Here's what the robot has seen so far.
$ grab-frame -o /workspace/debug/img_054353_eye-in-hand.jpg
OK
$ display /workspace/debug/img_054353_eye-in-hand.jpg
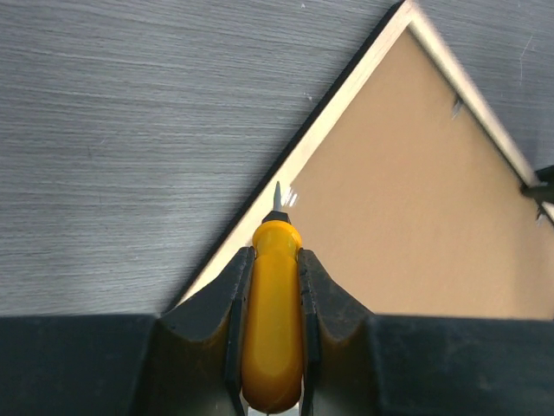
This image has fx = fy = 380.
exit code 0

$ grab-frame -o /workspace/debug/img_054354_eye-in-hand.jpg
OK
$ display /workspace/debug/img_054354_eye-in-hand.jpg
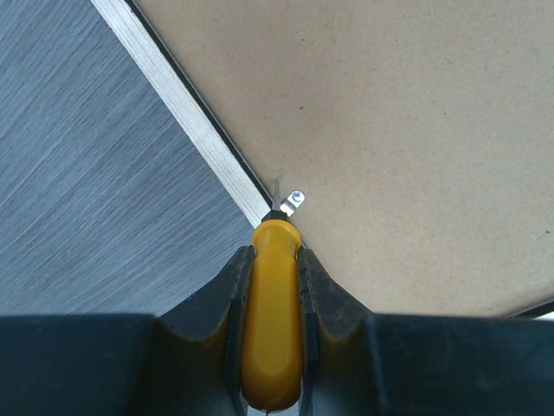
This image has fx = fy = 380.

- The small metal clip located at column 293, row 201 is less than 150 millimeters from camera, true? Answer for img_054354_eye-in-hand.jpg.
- No
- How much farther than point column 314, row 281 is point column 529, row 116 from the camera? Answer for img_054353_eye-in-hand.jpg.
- Approximately 315 millimeters.
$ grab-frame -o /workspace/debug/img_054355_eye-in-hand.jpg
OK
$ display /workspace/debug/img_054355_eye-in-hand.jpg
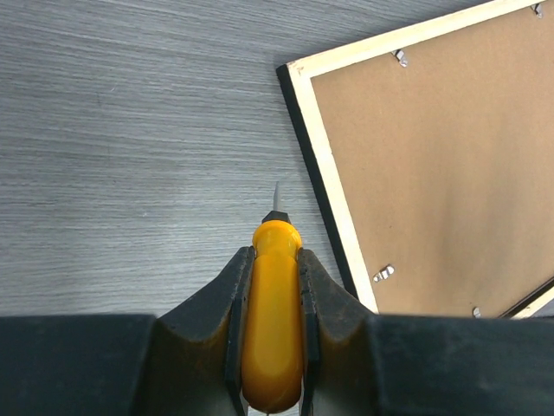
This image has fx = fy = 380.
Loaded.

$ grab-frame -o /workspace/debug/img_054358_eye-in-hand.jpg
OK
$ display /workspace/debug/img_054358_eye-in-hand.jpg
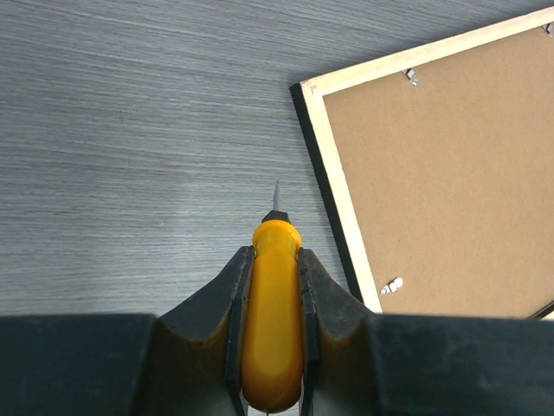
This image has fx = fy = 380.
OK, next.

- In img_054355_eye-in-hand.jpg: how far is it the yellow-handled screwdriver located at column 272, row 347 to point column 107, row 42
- Around 233 millimeters, point to point.
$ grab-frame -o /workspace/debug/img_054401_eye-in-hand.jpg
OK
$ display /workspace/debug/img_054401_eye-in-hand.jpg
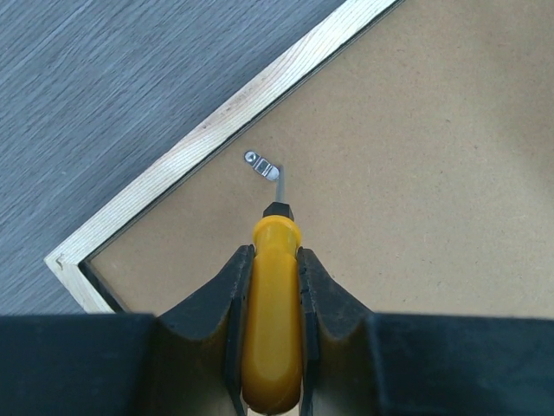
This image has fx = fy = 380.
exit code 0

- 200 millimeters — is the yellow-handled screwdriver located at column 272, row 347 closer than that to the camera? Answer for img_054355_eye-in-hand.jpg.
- Yes
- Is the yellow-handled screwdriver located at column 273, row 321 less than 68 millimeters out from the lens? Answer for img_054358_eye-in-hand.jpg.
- No
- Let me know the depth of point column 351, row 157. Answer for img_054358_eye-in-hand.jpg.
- The camera is 319 millimeters from point column 351, row 157.
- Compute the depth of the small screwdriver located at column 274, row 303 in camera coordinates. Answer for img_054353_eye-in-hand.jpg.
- That's 103 millimeters.
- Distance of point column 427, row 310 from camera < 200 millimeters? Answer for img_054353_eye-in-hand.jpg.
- No
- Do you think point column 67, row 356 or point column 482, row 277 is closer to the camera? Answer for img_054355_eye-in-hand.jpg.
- Closer: point column 67, row 356
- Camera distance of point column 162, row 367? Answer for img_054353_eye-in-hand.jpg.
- Roughly 39 millimeters from the viewpoint.
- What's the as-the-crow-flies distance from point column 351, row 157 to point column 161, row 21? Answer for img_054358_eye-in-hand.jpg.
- It comes to 178 millimeters.
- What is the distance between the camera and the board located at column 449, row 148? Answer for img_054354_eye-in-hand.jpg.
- That's 188 millimeters.
